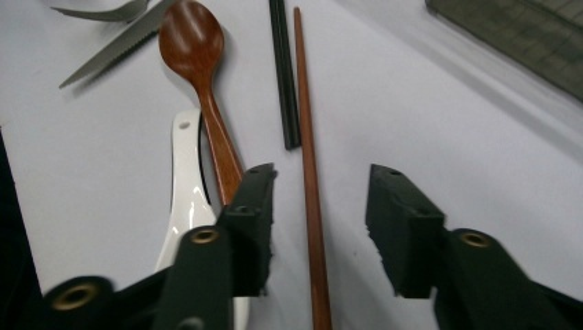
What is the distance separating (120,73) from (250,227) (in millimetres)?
184

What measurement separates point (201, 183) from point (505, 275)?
0.379 feet

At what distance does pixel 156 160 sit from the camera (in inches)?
6.35

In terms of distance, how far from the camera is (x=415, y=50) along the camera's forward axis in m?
0.181

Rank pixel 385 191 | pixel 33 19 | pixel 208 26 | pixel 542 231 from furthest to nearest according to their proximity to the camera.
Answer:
pixel 33 19, pixel 208 26, pixel 542 231, pixel 385 191

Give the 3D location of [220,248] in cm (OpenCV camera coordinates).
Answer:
(-1.5, 1.8, 6.3)

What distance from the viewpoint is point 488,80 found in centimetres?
16.5

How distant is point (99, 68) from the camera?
0.640ft

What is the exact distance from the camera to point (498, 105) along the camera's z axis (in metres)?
0.157

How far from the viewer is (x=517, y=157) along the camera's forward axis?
14.2 centimetres

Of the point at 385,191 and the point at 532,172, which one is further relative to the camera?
the point at 532,172

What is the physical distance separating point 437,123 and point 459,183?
35 mm

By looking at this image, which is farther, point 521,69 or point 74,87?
point 74,87

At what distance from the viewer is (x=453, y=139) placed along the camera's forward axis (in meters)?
0.149

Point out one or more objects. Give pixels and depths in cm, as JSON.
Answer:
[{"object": "brown chopstick", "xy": [307, 103], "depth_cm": 16.6}, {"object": "wooden spoon", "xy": [191, 41], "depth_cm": 18.3}]

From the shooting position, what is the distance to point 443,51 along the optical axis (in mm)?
179

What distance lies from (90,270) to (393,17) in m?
0.226

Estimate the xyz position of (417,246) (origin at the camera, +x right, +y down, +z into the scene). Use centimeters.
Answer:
(2.9, 1.9, 6.9)
